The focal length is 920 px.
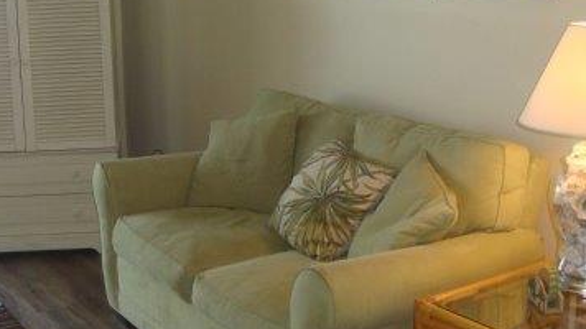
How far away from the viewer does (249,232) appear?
3.26 metres

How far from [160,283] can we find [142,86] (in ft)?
7.92

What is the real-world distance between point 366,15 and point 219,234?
3.56 feet

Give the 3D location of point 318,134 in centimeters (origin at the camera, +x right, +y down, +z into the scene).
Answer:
(10, -11, 345)

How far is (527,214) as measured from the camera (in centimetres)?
284

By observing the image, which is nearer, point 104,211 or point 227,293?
point 227,293

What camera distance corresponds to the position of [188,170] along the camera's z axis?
12.1 ft

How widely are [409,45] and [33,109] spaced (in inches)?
77.2

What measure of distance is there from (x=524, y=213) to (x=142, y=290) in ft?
4.65

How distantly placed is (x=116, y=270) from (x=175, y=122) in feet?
5.43

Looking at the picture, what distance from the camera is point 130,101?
557cm

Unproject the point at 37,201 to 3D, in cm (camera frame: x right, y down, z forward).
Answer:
(-126, 18, 451)

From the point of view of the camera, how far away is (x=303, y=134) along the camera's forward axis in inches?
138

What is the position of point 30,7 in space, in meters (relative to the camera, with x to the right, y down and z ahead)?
(-1.26, -0.75, 4.33)

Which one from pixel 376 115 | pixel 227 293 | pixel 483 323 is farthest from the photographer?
pixel 376 115

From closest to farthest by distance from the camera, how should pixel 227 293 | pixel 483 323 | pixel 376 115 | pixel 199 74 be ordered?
pixel 483 323
pixel 227 293
pixel 376 115
pixel 199 74

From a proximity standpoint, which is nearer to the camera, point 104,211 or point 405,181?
point 405,181

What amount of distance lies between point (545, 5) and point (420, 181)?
2.29ft

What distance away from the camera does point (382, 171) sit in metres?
3.00

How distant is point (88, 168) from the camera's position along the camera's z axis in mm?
4502

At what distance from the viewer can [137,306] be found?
3465mm

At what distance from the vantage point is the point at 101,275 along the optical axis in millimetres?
4260

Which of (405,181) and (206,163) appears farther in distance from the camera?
(206,163)
